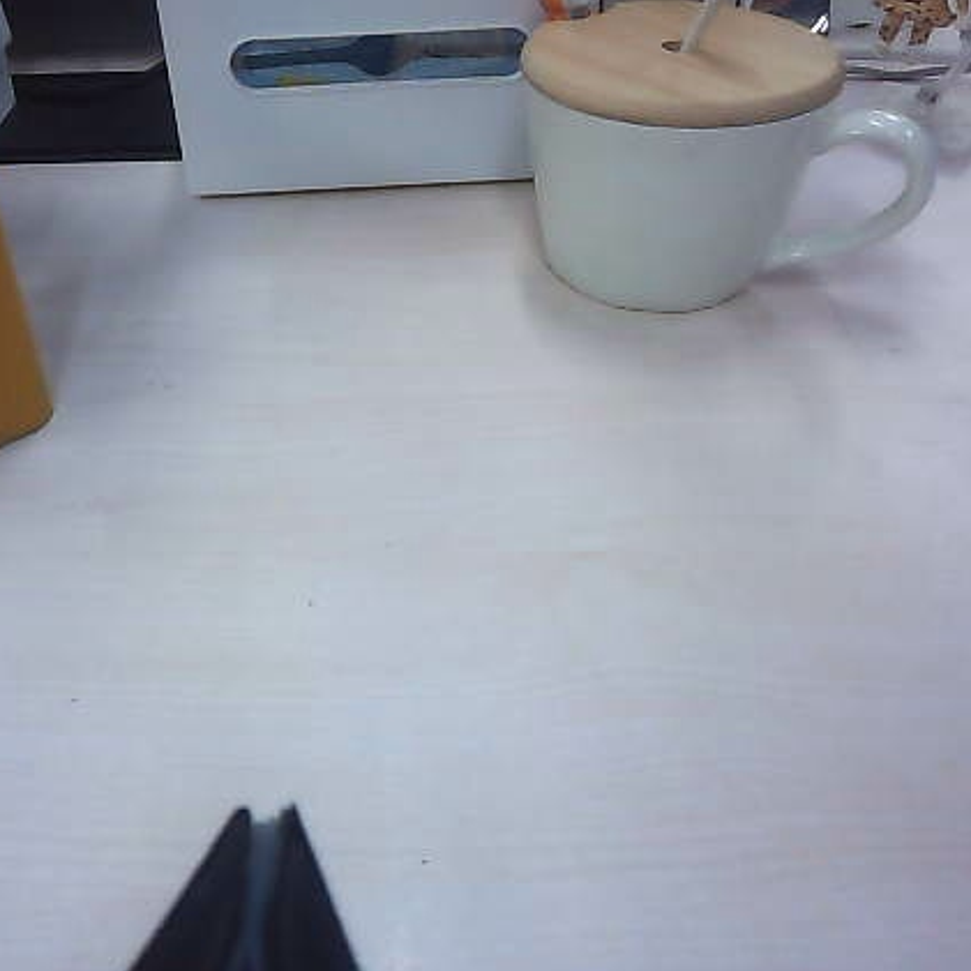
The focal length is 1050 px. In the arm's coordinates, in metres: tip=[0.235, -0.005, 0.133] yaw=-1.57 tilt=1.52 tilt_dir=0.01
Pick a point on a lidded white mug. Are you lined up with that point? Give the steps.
Lidded white mug: at (695, 155)
Spot straight below the gripper: below the picture
Gap right in the picture ~ 0.103 m
Gap up in the picture ~ 0.255 m
Picture right, in the arm's axes = (cos(yaw), sin(yaw)) = (cos(-1.57), sin(-1.57)) = (0.001, -1.000)
Picture up, in the arm's axes = (-sin(yaw), cos(yaw)) = (1.000, 0.001)
Move = gap right * picture right + gap up * picture up = 0.103 * (0.001, -1.000) + 0.255 * (1.000, 0.001) = (0.255, -0.103) m
New position = tip + move = (0.235, -0.005) + (0.255, -0.103) = (0.490, -0.108) m
Length of the move = sqrt(0.255**2 + (-0.103)**2) = 0.275 m
Lined up (within 0.02 m)? 0.275 >= 0.02, so no
